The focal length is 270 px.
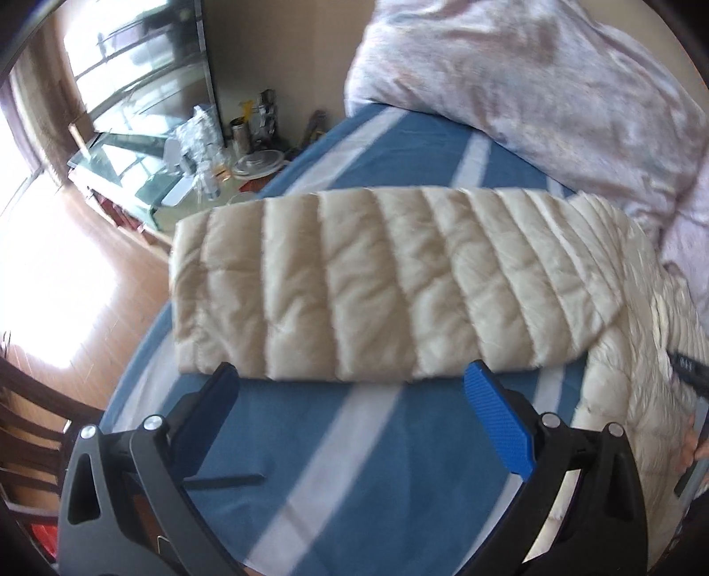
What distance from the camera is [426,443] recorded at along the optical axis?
5.80 inches

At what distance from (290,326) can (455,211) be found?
16.2cm

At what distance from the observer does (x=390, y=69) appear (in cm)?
28.9

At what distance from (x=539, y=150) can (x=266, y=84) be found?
0.655 meters

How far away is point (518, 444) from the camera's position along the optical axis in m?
0.061

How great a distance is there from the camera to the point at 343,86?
1.704ft

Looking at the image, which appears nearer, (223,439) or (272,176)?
(223,439)

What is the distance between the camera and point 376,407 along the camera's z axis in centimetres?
15.7

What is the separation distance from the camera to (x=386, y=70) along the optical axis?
0.293 metres

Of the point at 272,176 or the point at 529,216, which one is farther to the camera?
the point at 272,176

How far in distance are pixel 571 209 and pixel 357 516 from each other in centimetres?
36.0

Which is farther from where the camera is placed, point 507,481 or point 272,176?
point 272,176

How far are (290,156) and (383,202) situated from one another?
0.593 m

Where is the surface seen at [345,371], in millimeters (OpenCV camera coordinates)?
(-4, 47, 154)

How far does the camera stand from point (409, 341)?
0.164 metres

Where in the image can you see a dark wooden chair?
(26, 421)

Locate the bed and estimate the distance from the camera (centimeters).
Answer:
(532, 88), 23.5 centimeters

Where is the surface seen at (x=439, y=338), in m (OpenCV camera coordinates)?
(0.054, 0.031, 0.165)

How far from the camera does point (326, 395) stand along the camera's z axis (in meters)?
0.158
